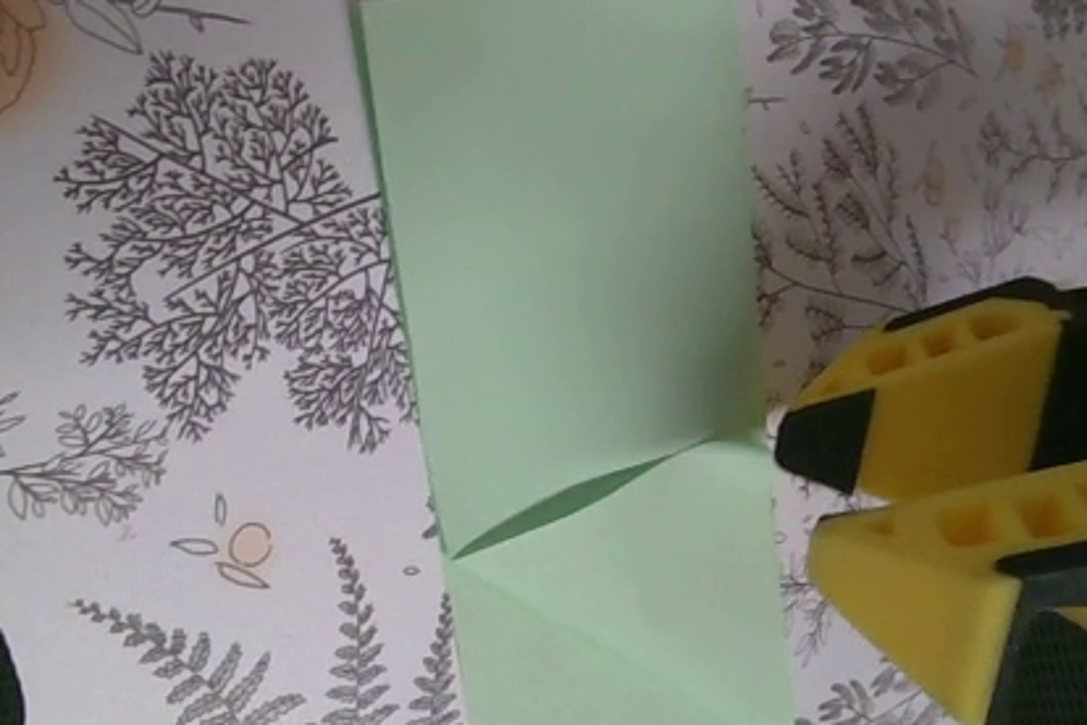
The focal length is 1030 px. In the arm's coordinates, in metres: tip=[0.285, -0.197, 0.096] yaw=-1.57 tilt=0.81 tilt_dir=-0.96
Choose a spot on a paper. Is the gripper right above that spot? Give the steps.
Paper: at (563, 182)
Spot straight below the gripper: (157, 510)
Gap right in the picture ~ 0.085 m
Gap up in the picture ~ 0.054 m
Picture right, in the arm's axes = (cos(yaw), sin(yaw)) = (cos(-1.57), sin(-1.57)) = (0.001, -1.000)
Picture up, in the arm's axes = (-sin(yaw), cos(yaw)) = (1.000, 0.001)
Move = gap right * picture right + gap up * picture up = 0.085 * (0.001, -1.000) + 0.054 * (1.000, 0.001) = (0.054, -0.085) m
Target = tip + move = (0.285, -0.197) + (0.054, -0.085) = (0.339, -0.282) m
Distance to move = sqrt(0.054**2 + (-0.085)**2) = 0.101 m
Lined up (within 0.02 m)? 0.101 >= 0.02, so no
